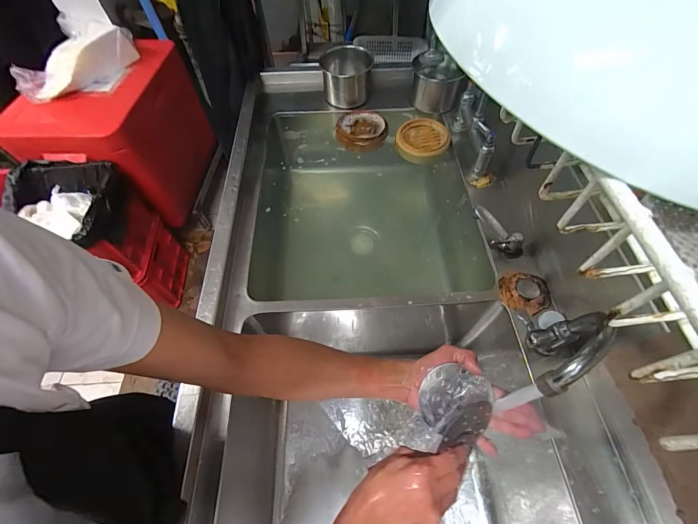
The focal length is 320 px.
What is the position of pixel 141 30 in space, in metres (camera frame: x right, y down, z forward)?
(-1.051, -1.172, 1.600)

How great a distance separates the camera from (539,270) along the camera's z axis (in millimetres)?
647

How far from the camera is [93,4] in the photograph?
56.51 inches

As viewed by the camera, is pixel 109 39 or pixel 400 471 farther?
pixel 109 39

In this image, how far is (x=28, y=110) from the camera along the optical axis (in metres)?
1.234

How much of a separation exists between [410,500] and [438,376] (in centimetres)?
14.8

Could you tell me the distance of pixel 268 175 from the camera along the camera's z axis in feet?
3.494

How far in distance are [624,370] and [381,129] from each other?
0.780 m

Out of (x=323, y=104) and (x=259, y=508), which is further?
(x=323, y=104)

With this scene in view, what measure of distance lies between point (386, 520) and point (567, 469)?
31.1 centimetres

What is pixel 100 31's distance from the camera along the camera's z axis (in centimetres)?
139.0

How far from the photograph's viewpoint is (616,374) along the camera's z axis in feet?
1.510

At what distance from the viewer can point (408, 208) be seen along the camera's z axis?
3.496ft

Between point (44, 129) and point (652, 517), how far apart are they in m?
1.983

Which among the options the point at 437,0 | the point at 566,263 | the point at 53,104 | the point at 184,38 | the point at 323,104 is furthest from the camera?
the point at 184,38

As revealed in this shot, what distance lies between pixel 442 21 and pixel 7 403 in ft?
1.041

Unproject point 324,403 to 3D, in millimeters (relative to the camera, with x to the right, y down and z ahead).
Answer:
(-67, 388, 866)

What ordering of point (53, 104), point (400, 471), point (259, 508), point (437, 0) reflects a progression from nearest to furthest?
point (437, 0) → point (400, 471) → point (259, 508) → point (53, 104)

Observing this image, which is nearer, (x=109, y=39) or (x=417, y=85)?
(x=417, y=85)

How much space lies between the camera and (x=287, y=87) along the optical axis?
1064 mm

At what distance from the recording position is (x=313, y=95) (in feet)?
3.533

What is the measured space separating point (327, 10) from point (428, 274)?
140.0cm

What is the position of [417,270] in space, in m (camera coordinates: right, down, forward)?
(0.255, 0.031, 1.182)
